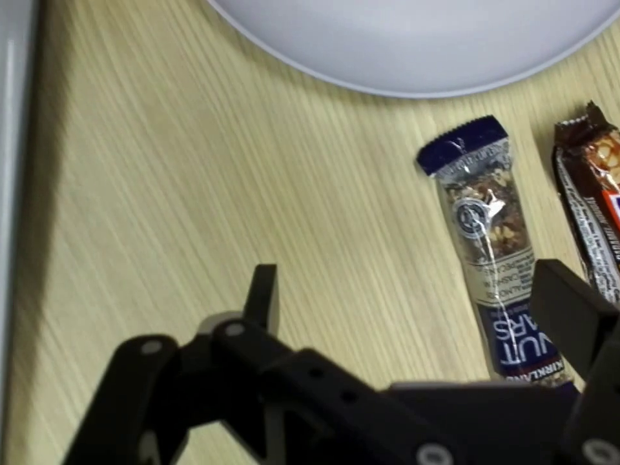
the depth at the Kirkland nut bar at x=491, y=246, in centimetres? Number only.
22.9

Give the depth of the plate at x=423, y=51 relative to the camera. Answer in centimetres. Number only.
22.7

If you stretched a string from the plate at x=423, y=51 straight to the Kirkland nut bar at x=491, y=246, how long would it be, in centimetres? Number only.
10.0

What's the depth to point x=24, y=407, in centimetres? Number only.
25.9

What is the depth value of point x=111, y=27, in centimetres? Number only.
23.0

